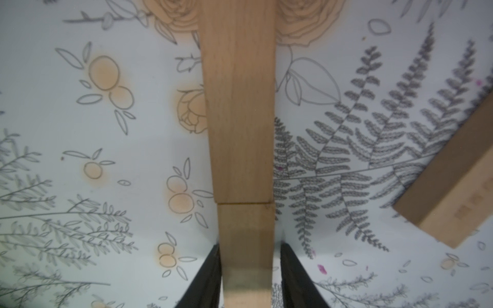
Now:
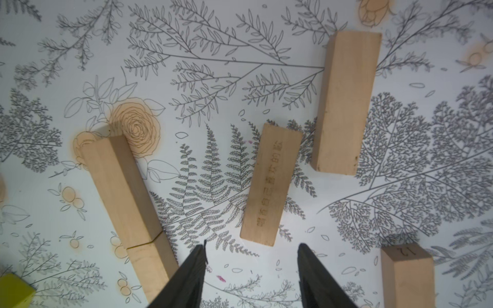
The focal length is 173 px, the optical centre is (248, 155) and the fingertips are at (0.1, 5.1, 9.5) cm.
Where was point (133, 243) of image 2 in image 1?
[236, 197]
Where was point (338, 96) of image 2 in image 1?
out of view
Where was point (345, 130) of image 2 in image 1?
out of view
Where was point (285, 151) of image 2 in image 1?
out of view
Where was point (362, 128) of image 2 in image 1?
out of view
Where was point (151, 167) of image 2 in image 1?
[294, 72]
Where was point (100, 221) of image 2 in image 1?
[157, 143]
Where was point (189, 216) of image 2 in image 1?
[321, 175]
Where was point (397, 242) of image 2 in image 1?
out of view
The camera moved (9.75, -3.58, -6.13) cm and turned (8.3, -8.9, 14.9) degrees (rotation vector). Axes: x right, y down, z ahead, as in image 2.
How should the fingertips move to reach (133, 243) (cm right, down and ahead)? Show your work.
Match in image 1: (236, 197)
Lens distortion: small
With the camera's turn undone = (236, 197) rotated by (-8.3, 8.9, -14.9) degrees = (278, 223)
Disparity in x = 278 − 133 = 145 px
Pixels from centre = 278 − 248 = 30 px
Depth = (focal length × move right − pixels from centre × move ahead) / disparity = (173 × 9.75 − 30 × (-6.13)) / 145 = (1686.75 − (-183.9)) / 145 = 1870.65 / 145 = 12.9 cm
Right of the camera ≈ -8.7 cm
Down from the camera ≈ 6.2 cm
From the fingertips = (right, down, depth) − fingertips = (-8.7, 6.2, 12.9) − (0.1, 5.1, 9.5) = (-8.8, 1.1, 3.4) cm
Between the fingers? no
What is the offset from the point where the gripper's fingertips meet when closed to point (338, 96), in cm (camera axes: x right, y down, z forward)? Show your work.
Match in image 1: out of view, so can't triangulate
Depth by eye ≈ 10.3 cm
Right of the camera ≈ 5.3 cm
Down from the camera ≈ -3.2 cm
From the fingertips = (right, down, depth) − fingertips = (5.3, -3.2, 10.3) − (0.1, 5.1, 9.5) = (5.2, -8.3, 0.8) cm
Between the fingers? no
